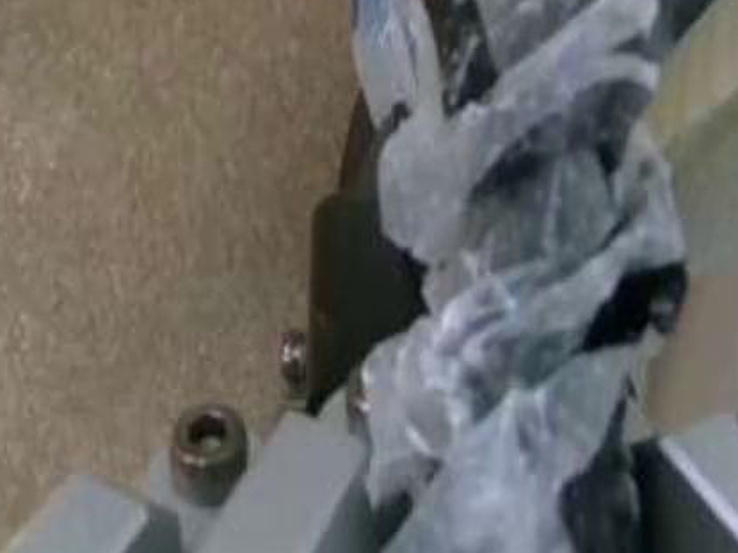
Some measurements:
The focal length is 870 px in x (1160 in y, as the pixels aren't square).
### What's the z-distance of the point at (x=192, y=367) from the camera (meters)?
about 0.350 meters

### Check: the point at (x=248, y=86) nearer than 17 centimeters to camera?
no

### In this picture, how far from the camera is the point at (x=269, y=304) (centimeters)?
about 35.9 centimeters

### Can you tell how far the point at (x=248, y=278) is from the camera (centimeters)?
about 35.7 centimeters

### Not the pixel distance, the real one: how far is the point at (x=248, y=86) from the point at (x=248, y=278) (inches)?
about 2.4 inches

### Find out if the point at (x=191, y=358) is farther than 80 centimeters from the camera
no

